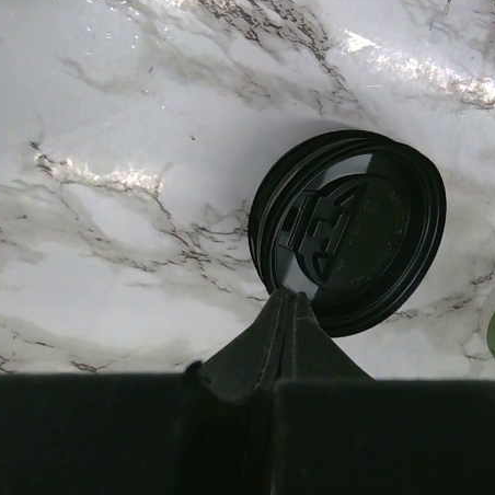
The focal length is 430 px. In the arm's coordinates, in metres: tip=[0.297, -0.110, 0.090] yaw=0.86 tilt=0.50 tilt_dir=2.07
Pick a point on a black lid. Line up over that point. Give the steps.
Black lid: pixel (347, 213)
Spot straight below the gripper: (277, 258)
Error right in the image ≈ 0.032 m
Error up in the image ≈ 0.015 m
Image right, in the arm's axes = (cos(yaw), sin(yaw)) = (cos(0.86), sin(0.86)) = (0.652, 0.758)
Image up, in the arm's axes = (-sin(yaw), cos(yaw)) = (-0.758, 0.652)
Move = error right × image right + error up × image up = 0.032 × (0.652, 0.758) + 0.015 × (-0.758, 0.652) = (0.009, 0.034) m
New position = tip + move = (0.297, -0.110) + (0.009, 0.034) = (0.306, -0.076) m
Length of the move = √(0.009² + 0.034²) = 0.035 m
Already lined up (within 0.02 m)? 0.035 ≥ 0.02, so no
